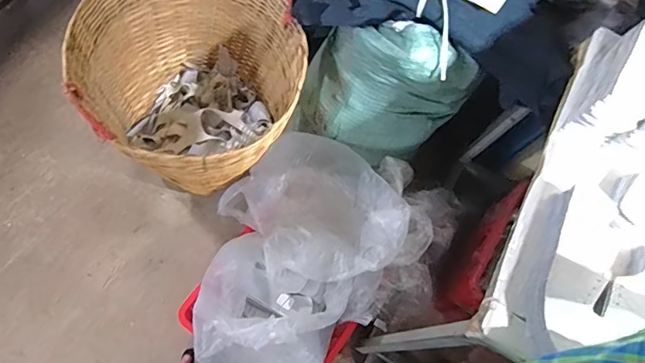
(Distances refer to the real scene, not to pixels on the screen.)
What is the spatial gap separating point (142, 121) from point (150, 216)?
353 mm

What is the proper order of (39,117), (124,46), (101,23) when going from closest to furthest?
1. (101,23)
2. (124,46)
3. (39,117)

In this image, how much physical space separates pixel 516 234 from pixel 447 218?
0.648m

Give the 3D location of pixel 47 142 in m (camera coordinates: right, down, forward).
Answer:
(-1.001, -0.144, 1.496)

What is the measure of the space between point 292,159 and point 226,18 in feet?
1.756

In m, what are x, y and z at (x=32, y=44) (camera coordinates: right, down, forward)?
(-1.144, -0.541, 1.624)

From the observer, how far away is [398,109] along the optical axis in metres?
1.260

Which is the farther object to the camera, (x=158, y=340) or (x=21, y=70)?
(x=21, y=70)

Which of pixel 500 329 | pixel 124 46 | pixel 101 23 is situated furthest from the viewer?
pixel 124 46

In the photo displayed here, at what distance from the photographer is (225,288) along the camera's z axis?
1.103m

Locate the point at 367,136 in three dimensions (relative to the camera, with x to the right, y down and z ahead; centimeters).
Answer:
(12.4, -13.1, 132.6)

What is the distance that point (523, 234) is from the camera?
0.783 meters

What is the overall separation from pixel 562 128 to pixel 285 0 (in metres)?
0.782

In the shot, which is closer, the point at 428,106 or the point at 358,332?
the point at 428,106

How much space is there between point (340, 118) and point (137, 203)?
29.31 inches

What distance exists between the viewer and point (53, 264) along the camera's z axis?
1342mm

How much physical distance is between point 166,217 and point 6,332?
598 mm

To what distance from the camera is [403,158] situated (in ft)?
4.804

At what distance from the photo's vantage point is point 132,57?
1.395m

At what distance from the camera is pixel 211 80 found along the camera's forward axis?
5.148ft

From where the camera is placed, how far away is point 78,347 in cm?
127.7

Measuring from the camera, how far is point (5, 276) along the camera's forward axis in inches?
51.39
